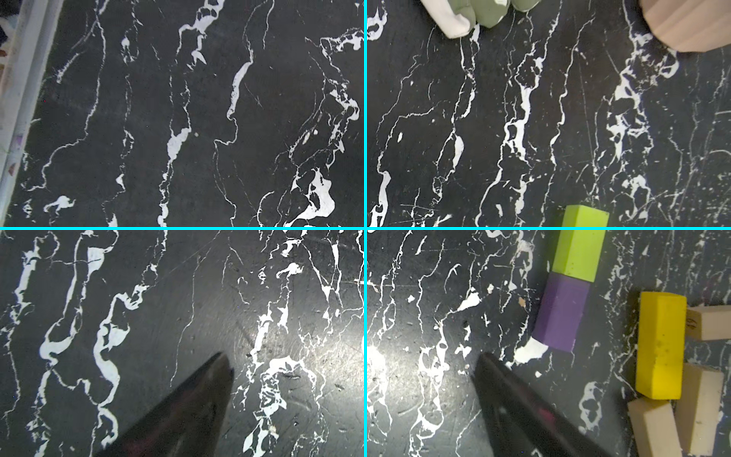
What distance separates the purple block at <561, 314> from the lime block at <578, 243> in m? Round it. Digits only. 0.06
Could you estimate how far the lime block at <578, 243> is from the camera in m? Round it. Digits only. 0.23
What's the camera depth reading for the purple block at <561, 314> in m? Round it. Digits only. 0.23
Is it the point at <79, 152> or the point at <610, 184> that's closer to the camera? point at <79, 152>
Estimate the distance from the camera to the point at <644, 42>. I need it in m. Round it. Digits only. 0.24
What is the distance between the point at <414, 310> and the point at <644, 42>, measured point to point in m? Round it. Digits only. 0.33
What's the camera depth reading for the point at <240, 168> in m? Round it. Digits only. 0.22
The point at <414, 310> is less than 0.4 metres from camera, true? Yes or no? yes
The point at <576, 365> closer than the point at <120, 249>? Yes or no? no
